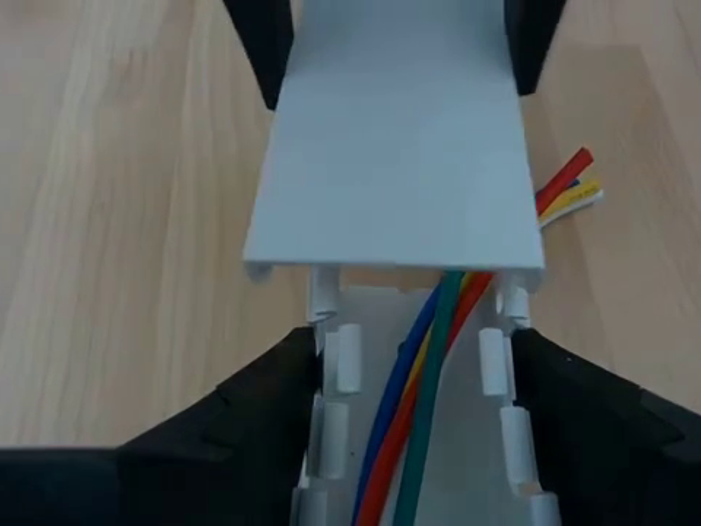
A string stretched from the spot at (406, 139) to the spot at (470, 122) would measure 0.013 m.
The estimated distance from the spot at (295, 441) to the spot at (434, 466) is 0.040 m.
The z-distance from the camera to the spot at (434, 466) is 0.107 m.
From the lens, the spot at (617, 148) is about 0.136 m away.
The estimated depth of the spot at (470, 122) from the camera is 0.088 m.
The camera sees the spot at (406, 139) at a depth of 0.086 m.
